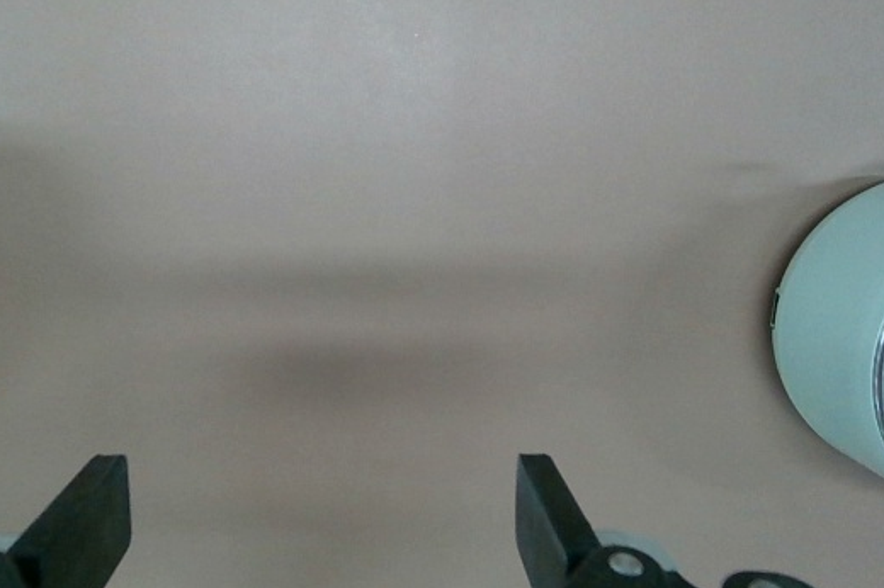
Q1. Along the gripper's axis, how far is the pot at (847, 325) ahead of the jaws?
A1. 287 millimeters

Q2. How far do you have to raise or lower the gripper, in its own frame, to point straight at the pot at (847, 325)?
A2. 35 millimeters down

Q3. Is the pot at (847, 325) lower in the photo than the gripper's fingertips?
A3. no

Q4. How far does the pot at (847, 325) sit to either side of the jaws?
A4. 344 millimeters right

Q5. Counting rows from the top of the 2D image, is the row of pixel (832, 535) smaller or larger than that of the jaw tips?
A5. larger

